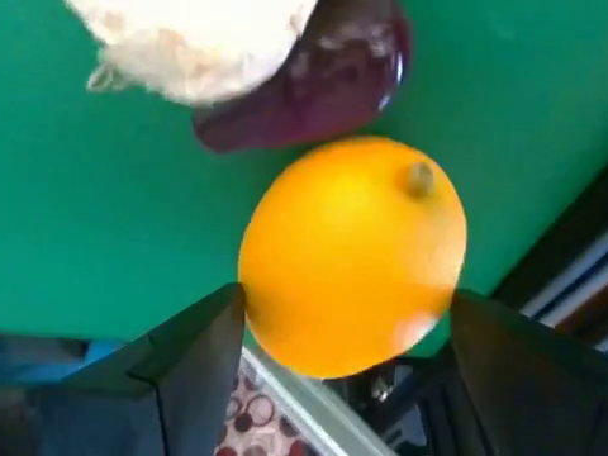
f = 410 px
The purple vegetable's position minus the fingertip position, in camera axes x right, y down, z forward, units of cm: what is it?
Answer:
(-1.2, -4.6, -2.8)
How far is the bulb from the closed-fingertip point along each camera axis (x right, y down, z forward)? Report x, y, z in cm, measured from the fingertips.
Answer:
(-2.9, -4.7, -4.6)
